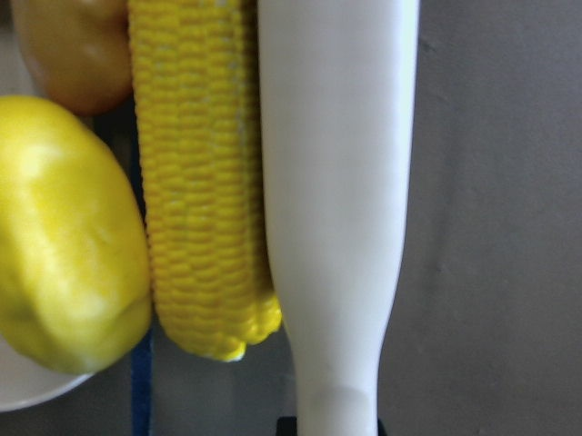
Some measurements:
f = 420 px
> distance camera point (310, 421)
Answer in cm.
about 10.6 cm
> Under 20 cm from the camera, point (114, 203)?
yes
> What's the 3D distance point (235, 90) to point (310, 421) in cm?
about 8.8 cm
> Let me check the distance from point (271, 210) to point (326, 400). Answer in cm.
about 4.9 cm
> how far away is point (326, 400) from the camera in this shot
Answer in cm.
about 10.4 cm
